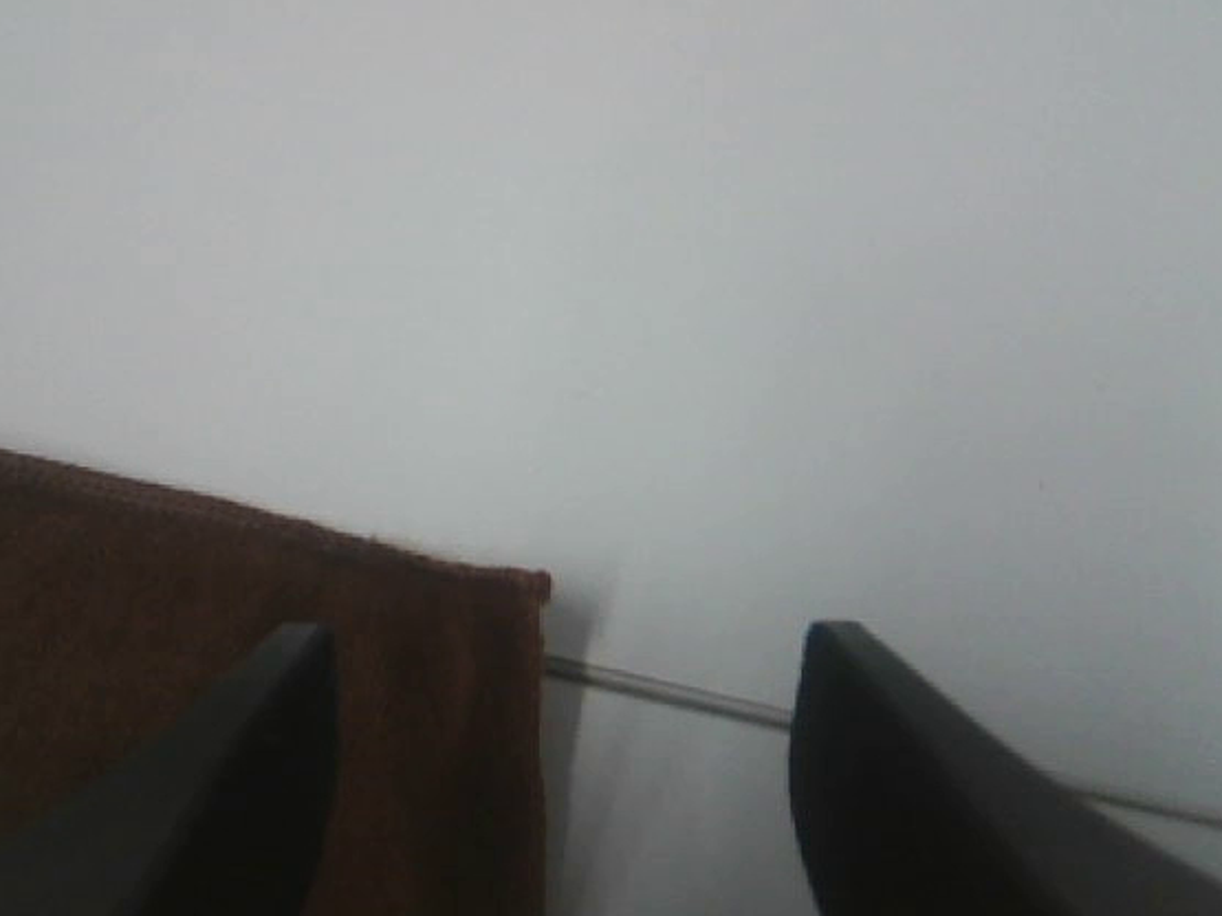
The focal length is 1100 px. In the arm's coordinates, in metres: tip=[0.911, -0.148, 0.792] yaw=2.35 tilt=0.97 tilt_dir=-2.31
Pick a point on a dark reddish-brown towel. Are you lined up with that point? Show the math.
Dark reddish-brown towel: at (51, 606)
Going straight down, the gripper lands at: (584, 834)
Error right in the picture ≈ -0.087 m
Error up in the picture ≈ 0.037 m
Picture right, in the arm's axes = (cos(yaw), sin(yaw)) = (cos(2.35), sin(2.35)) = (-0.703, 0.711)
Picture up, in the arm's axes = (-sin(yaw), cos(yaw)) = (-0.711, -0.703)
Move = error right * picture right + error up * picture up = -0.087 * (-0.703, 0.711) + 0.037 * (-0.711, -0.703) = (0.035, -0.088) m
Goal = tip + move = (0.911, -0.148) + (0.035, -0.088) = (0.946, -0.236) m
Length of the move = sqrt(0.035^2 + (-0.088)^2) = 0.095 m
Lined up (within 0.02 m)? 0.095 >= 0.02, so no
